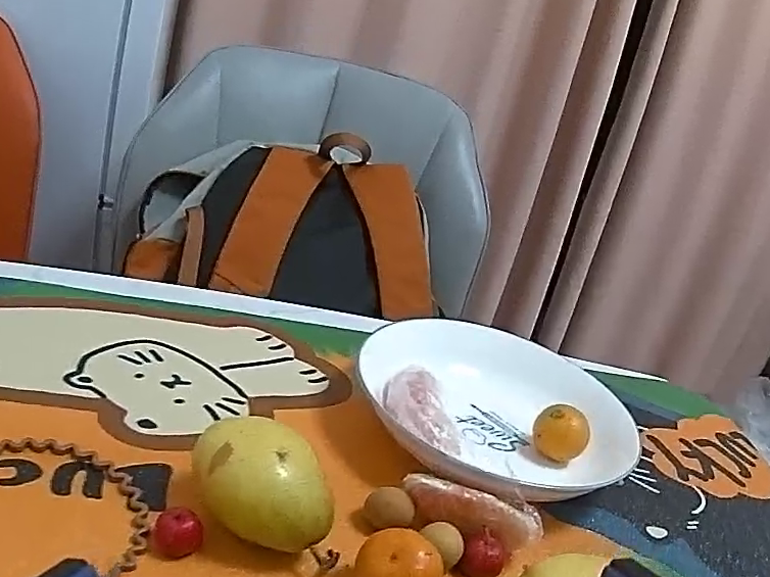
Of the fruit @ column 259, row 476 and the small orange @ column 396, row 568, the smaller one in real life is the small orange.
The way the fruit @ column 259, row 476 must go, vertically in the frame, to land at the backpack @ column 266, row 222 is up.
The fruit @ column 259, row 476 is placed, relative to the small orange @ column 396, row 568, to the left in this shot.
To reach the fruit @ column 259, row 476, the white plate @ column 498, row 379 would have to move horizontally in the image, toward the left.
